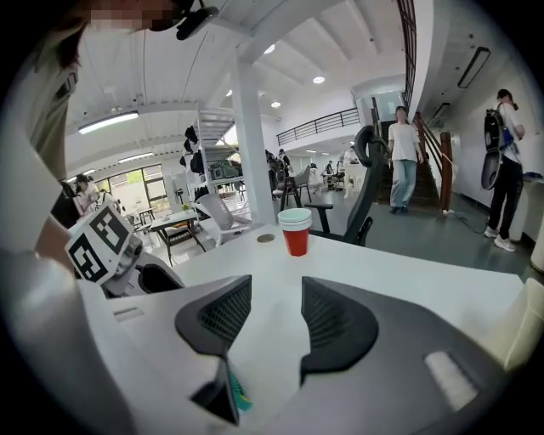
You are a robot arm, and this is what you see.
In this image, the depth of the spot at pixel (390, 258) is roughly 0.21 metres.
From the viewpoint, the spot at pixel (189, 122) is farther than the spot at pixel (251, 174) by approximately 1.08 metres.
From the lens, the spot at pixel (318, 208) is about 0.99 metres away.
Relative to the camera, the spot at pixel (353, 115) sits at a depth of 3.62 metres.
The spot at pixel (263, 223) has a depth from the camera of 1.60 metres.
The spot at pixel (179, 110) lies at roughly 1.78 metres from the camera.
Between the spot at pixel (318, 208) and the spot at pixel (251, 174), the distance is 0.85 metres.
